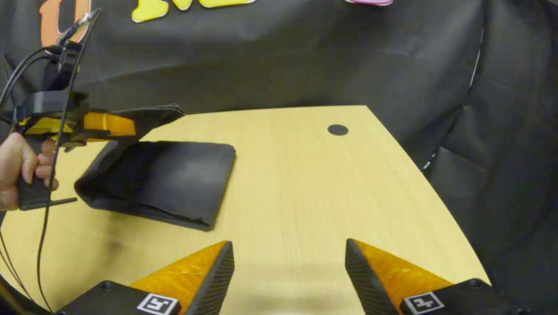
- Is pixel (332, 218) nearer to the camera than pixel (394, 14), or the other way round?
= pixel (332, 218)
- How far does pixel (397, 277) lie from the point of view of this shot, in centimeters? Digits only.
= 9.4
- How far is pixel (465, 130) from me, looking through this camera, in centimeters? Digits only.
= 69.5
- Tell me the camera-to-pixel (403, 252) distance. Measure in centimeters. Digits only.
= 30.8
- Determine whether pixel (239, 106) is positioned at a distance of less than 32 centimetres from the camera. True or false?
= False.
